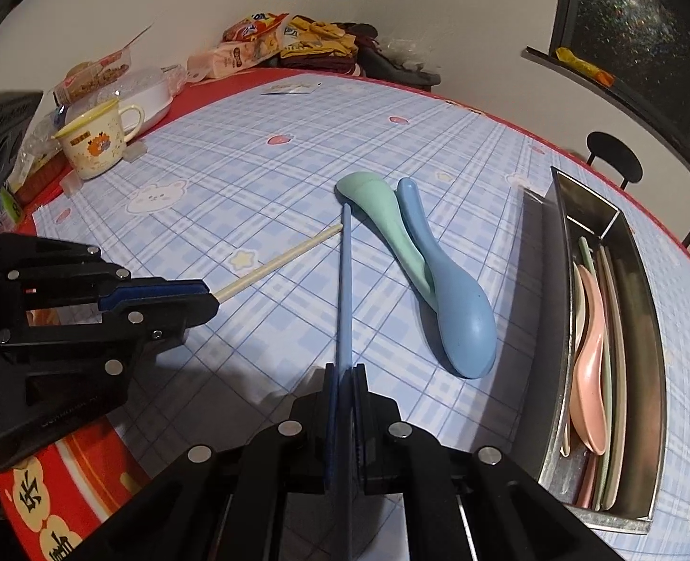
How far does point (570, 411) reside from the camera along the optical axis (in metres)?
0.103

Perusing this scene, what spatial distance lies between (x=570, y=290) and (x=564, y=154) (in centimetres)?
42.8

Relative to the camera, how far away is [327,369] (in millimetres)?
115

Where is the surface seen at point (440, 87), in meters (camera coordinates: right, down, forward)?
(0.404, -0.830, 1.003)

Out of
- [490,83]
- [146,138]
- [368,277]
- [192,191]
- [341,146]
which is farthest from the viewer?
[490,83]

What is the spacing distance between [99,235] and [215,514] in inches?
9.97

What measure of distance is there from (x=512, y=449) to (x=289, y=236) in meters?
0.179

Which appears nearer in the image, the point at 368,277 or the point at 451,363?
the point at 451,363

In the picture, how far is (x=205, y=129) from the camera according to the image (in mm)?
317

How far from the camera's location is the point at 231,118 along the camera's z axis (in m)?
0.339

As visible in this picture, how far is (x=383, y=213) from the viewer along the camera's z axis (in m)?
0.187

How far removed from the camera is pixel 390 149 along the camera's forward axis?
27.8cm

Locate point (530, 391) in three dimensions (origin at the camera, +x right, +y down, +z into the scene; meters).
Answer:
(0.095, 0.055, 0.119)

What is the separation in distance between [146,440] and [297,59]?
0.880 meters

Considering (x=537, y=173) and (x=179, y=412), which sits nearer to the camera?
(x=179, y=412)

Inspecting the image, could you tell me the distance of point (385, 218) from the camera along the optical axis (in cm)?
18.6

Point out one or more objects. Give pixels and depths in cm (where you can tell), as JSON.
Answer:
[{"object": "steel tray", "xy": [649, 343]}, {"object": "yellow mug", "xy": [95, 143]}, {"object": "green spoon", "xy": [383, 210], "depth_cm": 18.8}, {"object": "pink spoon", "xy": [592, 362]}, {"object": "blue chopstick", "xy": [346, 286], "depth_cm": 16.1}, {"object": "blue spoon", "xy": [454, 305], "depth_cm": 13.6}]

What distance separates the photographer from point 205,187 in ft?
0.741
